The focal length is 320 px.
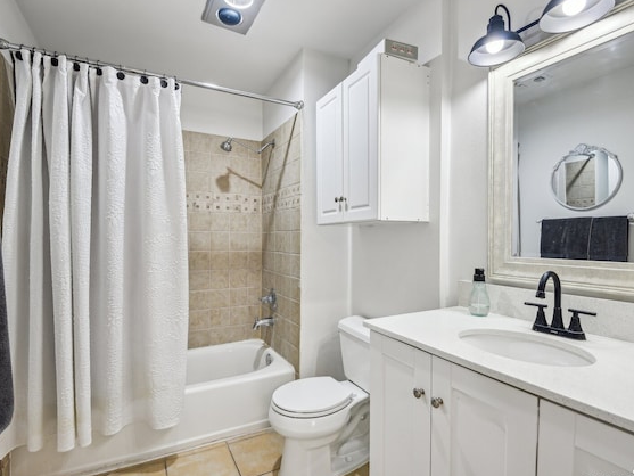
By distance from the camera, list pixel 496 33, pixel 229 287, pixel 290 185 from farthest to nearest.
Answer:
pixel 229 287, pixel 290 185, pixel 496 33

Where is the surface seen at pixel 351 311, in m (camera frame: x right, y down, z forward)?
(0.24, 0.52, 2.24)

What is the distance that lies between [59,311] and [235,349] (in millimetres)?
1389

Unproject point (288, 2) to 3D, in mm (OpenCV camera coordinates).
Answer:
(-150, -1237, 1667)

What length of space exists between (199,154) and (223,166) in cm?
21

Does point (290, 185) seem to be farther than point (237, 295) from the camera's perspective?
No

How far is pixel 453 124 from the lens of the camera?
5.00 feet

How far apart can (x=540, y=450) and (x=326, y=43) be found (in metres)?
2.23

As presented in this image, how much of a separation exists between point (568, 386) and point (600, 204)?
71 cm

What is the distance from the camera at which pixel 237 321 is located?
2707 millimetres

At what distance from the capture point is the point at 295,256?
2.17m

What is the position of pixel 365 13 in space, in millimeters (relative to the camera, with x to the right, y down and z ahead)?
(271, -1249, 1760)

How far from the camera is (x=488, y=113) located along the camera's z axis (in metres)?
1.35

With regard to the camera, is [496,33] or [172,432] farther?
[172,432]

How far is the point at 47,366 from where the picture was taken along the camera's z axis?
1.51m

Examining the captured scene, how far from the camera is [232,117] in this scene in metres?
2.70

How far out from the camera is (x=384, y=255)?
189 cm

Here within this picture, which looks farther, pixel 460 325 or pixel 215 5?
pixel 215 5

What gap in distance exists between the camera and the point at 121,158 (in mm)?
1592

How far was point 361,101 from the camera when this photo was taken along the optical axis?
61.7 inches

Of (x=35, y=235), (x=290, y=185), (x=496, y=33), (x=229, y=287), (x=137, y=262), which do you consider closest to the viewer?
(x=496, y=33)

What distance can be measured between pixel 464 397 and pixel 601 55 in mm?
1197

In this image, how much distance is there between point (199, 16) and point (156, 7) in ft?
0.71
